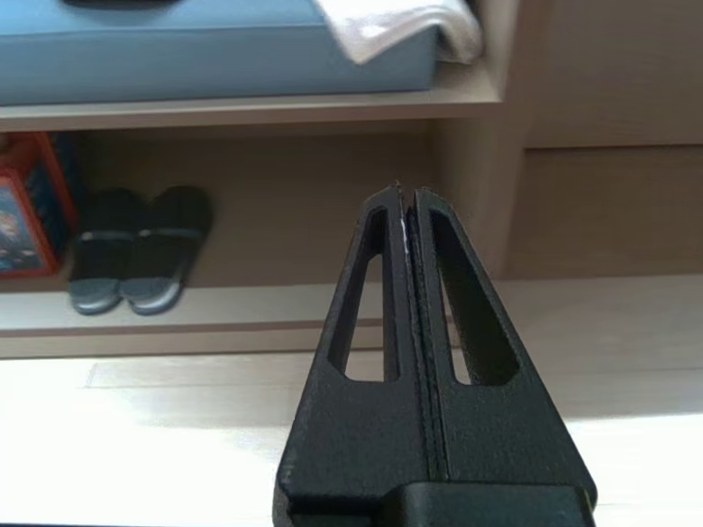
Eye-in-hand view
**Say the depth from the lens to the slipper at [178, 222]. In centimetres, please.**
approx. 98.5 centimetres

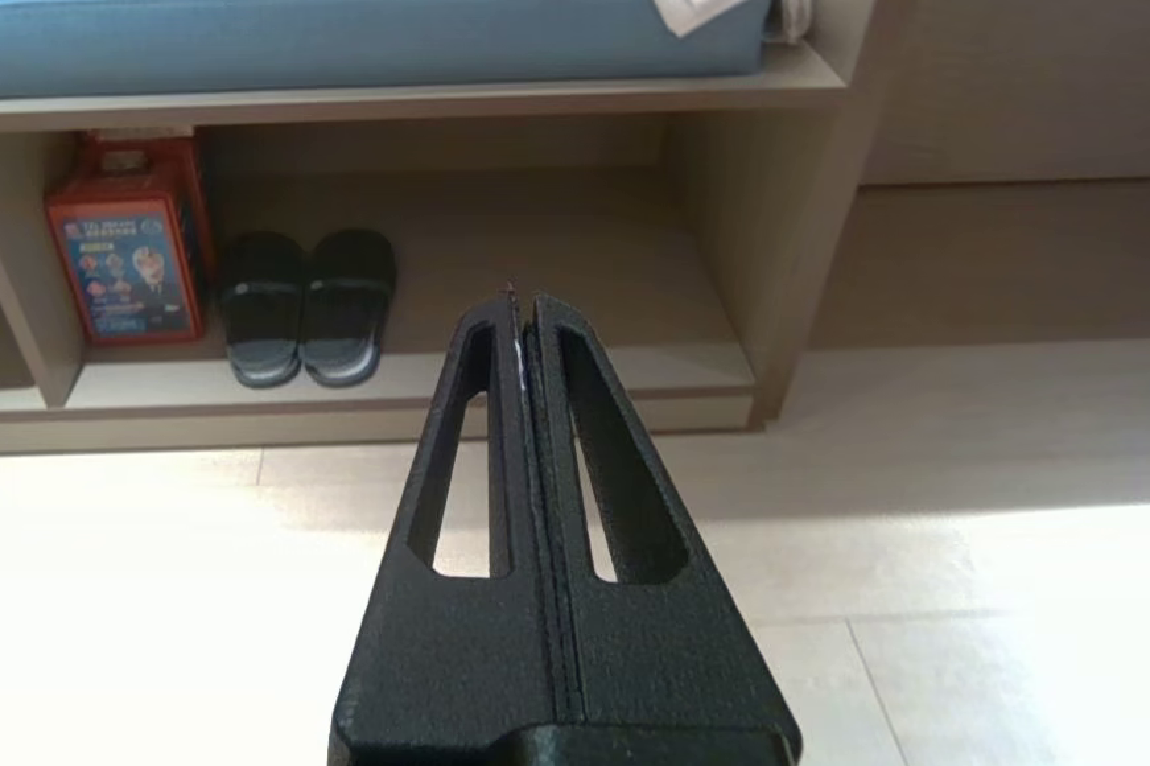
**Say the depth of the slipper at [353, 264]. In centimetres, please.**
approx. 109.9 centimetres

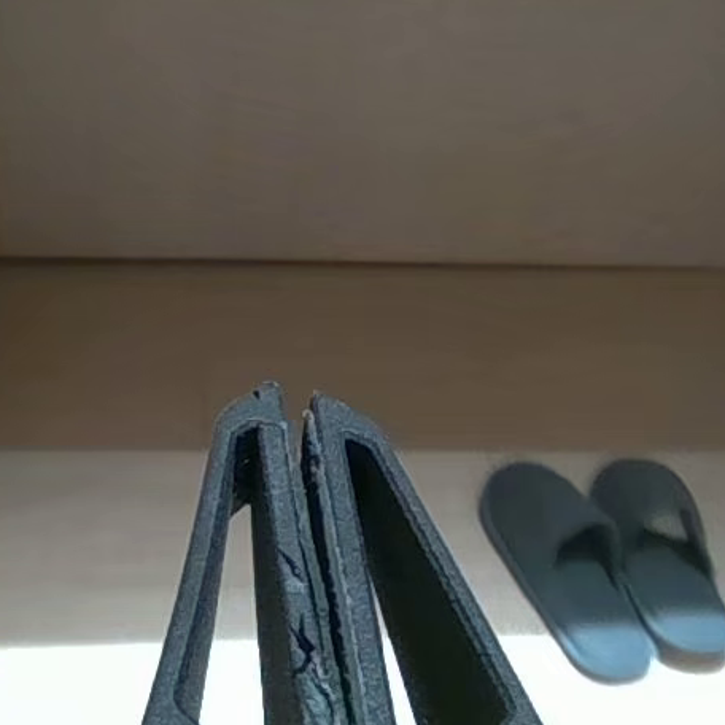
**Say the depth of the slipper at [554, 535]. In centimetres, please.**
approx. 96.8 centimetres

